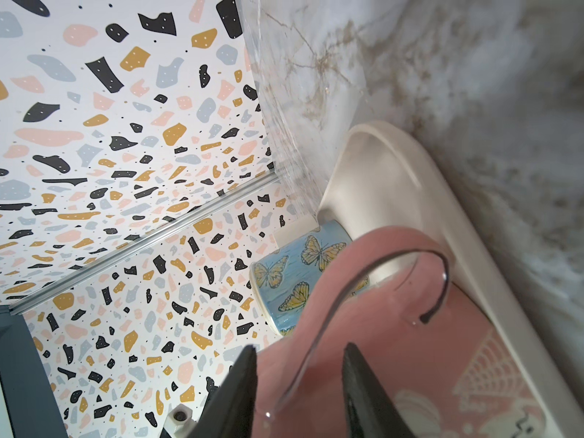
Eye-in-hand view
Query: Please estimate how far the surface at <204, 56> lies from the surface at <20, 21>.
A) 0.199 meters
B) 0.364 meters
Result: A)
Query: What's the 3D distance the surface at <576, 312> to the surface at <350, 372>?
A) 0.067 meters
B) 0.507 meters
C) 0.131 meters
D) 0.258 meters
Result: A)
Query: Which object, the surface at <350, 372> or the surface at <20, 21>, has more distance to the camera?
A) the surface at <350, 372>
B) the surface at <20, 21>
Result: B)
Query: How much further away from here is the surface at <204, 56> than the surface at <414, 18>?
A) 0.314 meters
B) 0.154 meters
Result: A)
Query: Estimate the real-world distance between the surface at <414, 18> and the surface at <152, 180>.
A) 0.649 meters
B) 1.391 meters
Result: A)
Query: How far off is the surface at <323, 113> from whoever took this picture?
A) 0.329 meters
B) 0.582 meters
C) 0.186 meters
Result: C)
Query: Which is more close to camera, the surface at <576, 312> or the surface at <152, 180>?
A) the surface at <576, 312>
B) the surface at <152, 180>
Result: A)
